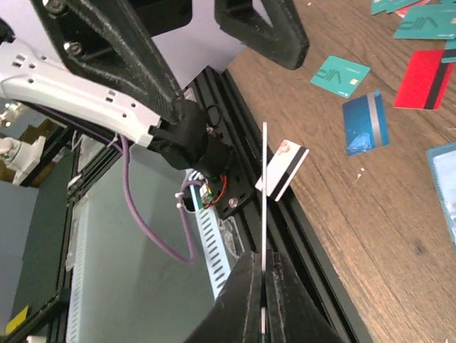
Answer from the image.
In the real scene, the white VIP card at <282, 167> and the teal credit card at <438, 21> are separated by 280 mm, point to point.
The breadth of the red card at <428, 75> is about 52 mm.
